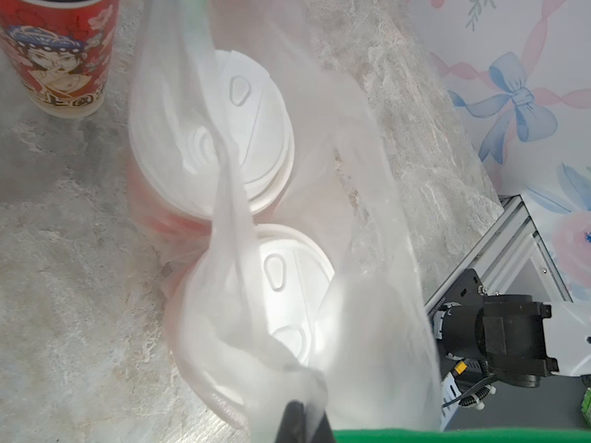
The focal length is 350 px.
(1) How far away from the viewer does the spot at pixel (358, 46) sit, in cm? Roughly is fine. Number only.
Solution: 48
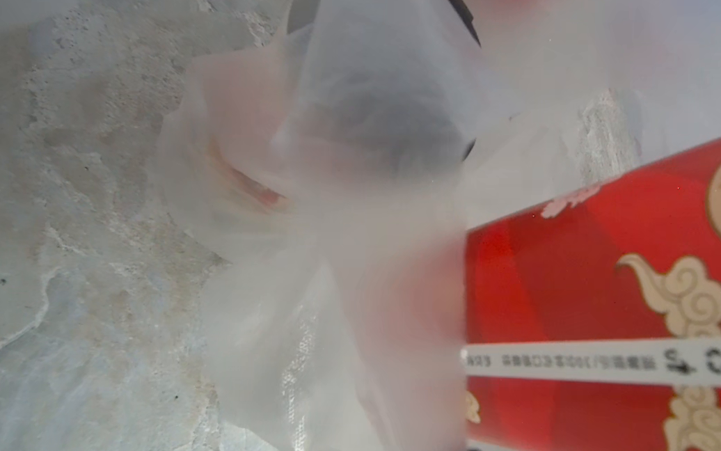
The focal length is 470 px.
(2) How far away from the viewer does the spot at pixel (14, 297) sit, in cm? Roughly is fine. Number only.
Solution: 27
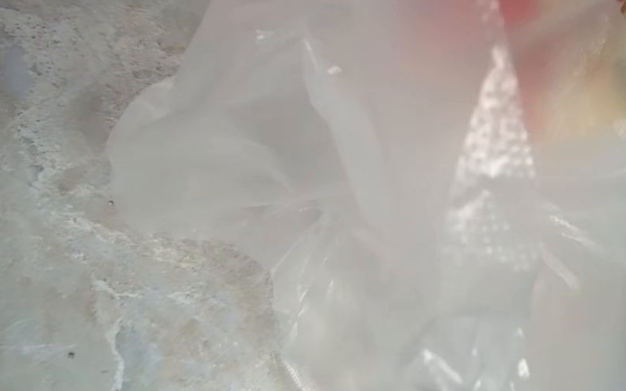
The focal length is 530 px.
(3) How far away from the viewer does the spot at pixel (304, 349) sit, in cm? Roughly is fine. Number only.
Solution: 30
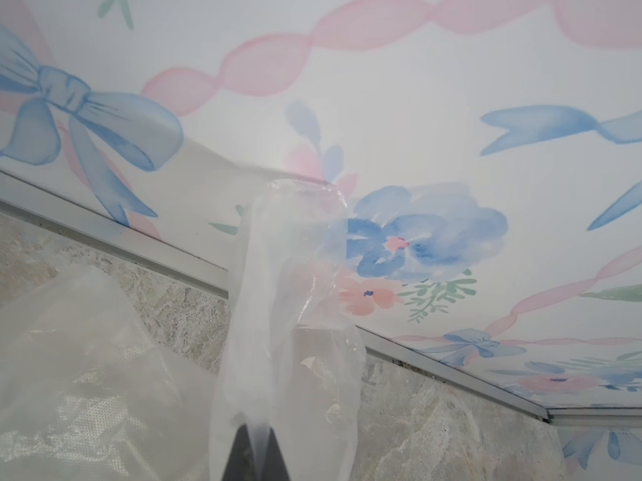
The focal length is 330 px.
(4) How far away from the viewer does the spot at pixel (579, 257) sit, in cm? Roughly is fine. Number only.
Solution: 32
